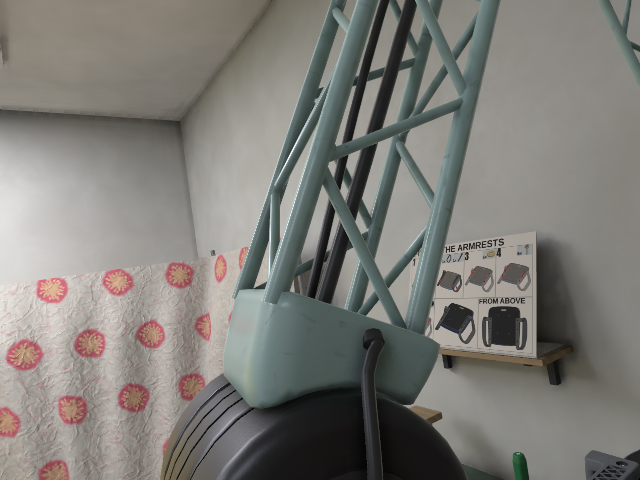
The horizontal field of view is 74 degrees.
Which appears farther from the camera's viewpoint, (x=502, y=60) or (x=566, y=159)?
(x=502, y=60)

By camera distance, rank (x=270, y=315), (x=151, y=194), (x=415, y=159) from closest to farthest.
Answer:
(x=270, y=315) < (x=415, y=159) < (x=151, y=194)

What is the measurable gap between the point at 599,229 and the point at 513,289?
232 mm

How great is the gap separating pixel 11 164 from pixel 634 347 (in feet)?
10.853

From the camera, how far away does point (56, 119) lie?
114.46 inches

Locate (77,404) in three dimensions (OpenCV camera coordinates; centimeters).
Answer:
(-131.5, 89.2, 230.1)

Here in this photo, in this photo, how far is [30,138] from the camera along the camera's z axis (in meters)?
2.809

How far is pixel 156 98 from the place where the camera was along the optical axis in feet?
9.584

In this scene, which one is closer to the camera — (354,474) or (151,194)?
(354,474)

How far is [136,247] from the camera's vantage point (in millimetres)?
3084

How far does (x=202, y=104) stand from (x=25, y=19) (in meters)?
1.149

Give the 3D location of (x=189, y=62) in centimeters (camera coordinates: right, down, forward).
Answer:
(-77.2, -105.0, 251.0)

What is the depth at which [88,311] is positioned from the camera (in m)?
2.394

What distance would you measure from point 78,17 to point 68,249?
1.518 meters

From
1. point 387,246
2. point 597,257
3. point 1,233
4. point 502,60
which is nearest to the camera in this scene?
point 597,257

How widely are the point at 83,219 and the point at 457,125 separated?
3172mm

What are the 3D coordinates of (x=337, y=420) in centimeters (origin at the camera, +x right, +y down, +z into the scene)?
(0.7, 7.4, 17.4)

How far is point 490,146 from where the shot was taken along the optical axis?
117.4 cm

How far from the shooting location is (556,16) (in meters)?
1.002

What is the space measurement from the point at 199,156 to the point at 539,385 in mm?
2644

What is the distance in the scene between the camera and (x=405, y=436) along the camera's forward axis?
0.184 meters

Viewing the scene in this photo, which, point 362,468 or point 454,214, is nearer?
point 362,468

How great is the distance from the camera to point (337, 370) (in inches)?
7.58
